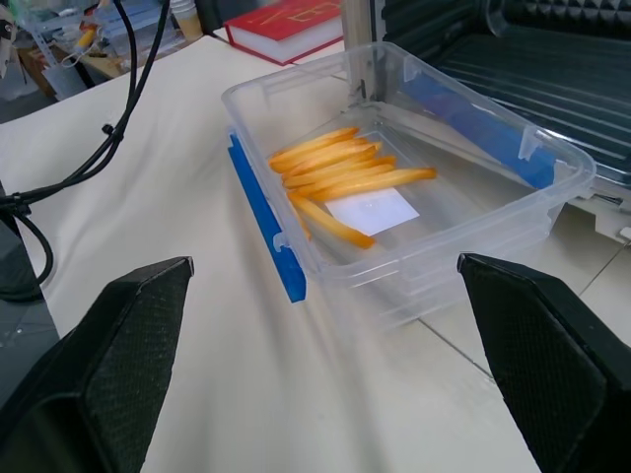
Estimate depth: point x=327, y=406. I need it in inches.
8.0 inches.
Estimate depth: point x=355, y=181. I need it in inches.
11.4 inches.
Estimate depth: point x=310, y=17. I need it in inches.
23.8 inches.
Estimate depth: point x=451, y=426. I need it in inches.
7.2 inches.
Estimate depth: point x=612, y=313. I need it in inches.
7.9 inches.
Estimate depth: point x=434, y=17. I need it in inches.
14.0 inches.
